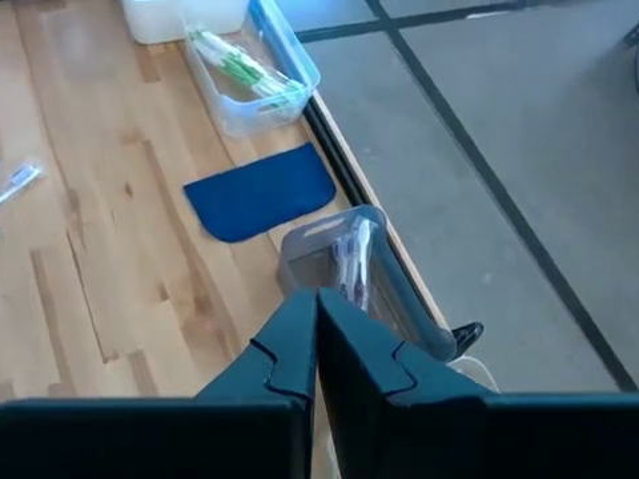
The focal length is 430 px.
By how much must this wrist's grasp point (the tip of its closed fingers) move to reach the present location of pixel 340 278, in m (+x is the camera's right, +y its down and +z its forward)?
(0.023, 0.030, 0.427)

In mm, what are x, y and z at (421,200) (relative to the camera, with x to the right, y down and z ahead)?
(385, -151, 1706)

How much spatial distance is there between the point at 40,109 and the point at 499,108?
196.6 centimetres

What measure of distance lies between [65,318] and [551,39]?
269.2cm

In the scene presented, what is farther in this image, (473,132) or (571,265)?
(473,132)

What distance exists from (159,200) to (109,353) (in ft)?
0.640

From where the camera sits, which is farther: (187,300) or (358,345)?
(187,300)

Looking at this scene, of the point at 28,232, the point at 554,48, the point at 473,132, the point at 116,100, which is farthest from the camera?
the point at 554,48

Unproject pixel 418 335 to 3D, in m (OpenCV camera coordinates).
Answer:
(0.119, 0.117, 0.541)

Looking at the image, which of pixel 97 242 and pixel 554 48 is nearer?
pixel 97 242

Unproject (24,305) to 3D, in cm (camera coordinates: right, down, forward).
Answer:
(-32.2, 7.2, 44.6)

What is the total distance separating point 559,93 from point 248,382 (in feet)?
8.370

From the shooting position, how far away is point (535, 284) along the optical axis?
5.553ft

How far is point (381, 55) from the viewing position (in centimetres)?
199.5

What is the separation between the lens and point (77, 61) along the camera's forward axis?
58.9cm

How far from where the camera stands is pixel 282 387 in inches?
2.39

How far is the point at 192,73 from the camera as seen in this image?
0.633 m

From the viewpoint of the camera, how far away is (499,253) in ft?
5.600

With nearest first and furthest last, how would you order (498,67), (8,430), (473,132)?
(8,430), (473,132), (498,67)

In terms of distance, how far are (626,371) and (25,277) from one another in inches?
74.56

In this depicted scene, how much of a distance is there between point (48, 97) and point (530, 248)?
170.1 centimetres

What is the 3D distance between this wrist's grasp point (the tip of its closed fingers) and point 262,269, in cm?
43.7

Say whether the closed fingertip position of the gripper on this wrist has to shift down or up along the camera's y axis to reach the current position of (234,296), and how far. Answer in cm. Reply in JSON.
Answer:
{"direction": "down", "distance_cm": 5.0}

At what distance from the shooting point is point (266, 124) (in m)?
0.609

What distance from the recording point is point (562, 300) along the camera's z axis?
1.695 meters

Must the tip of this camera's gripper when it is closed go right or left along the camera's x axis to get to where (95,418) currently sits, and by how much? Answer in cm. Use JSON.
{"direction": "left", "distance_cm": 1.8}

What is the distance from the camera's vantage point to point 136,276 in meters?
0.493
